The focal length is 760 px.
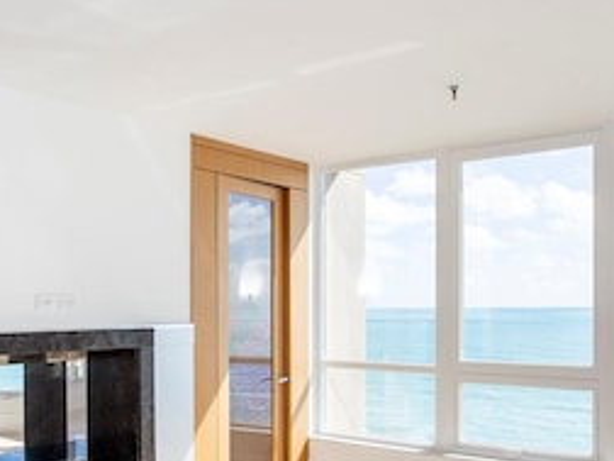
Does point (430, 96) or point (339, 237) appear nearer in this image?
point (430, 96)

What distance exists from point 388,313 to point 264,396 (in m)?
1.18

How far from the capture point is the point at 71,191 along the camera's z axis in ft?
14.1

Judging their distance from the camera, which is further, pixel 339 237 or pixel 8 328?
pixel 339 237

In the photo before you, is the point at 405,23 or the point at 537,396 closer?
the point at 405,23

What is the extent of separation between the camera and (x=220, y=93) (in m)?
4.20

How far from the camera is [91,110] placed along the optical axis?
4452 millimetres

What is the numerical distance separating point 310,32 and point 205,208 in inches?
81.1

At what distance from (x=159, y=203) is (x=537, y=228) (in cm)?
254

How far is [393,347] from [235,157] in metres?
1.90

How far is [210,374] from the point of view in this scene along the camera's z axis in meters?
5.04

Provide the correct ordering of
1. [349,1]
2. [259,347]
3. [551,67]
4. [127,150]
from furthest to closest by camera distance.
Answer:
1. [259,347]
2. [127,150]
3. [551,67]
4. [349,1]

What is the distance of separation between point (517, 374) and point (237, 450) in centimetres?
203

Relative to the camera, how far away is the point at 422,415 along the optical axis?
18.5 ft

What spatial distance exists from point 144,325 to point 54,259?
0.72 metres

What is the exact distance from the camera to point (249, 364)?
5.48 m

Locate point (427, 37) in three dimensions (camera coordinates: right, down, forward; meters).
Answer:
(0.51, -0.81, 3.40)

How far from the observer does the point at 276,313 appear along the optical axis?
581 cm

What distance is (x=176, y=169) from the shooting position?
194 inches

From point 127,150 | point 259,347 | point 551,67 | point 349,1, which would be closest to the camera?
point 349,1

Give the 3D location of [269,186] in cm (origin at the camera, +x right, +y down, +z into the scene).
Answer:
(-30, -31, 580)

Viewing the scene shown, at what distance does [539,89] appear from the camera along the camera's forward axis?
13.8 feet

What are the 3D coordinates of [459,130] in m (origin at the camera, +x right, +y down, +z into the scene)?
(0.99, -0.63, 5.13)
